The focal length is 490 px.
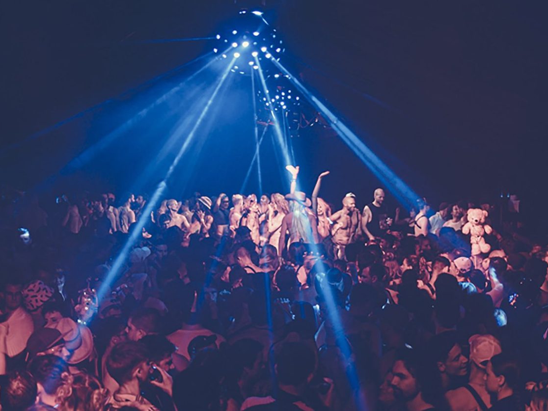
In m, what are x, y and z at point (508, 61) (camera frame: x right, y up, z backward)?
(4.24, 2.61, -9.04)

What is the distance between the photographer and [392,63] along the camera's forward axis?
418 inches

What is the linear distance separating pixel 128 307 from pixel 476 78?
8.91m

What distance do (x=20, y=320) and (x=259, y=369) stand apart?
5.00ft

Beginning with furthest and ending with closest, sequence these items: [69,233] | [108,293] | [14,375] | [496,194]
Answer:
1. [496,194]
2. [69,233]
3. [108,293]
4. [14,375]

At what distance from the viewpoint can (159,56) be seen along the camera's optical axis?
1112cm

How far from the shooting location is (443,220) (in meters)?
9.22

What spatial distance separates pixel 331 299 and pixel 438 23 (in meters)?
6.93

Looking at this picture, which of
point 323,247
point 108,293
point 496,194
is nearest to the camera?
point 108,293

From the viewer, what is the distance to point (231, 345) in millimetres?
2676

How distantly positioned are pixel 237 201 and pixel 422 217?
12.9 ft

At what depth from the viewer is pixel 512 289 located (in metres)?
4.06

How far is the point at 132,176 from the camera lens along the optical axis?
16.5 meters

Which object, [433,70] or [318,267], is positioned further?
[433,70]

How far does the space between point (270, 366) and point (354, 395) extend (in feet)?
1.49

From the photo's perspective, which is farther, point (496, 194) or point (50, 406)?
point (496, 194)

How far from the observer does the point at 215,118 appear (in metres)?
17.6

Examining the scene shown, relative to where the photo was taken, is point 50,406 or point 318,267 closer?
point 50,406

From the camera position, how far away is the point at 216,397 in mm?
2397

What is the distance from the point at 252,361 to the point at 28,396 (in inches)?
44.4

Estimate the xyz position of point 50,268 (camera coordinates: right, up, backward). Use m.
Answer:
(-1.80, -0.51, -3.86)

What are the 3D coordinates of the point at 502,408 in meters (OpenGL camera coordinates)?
(1.20, -1.07, -2.64)

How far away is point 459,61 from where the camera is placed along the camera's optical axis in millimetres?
9715
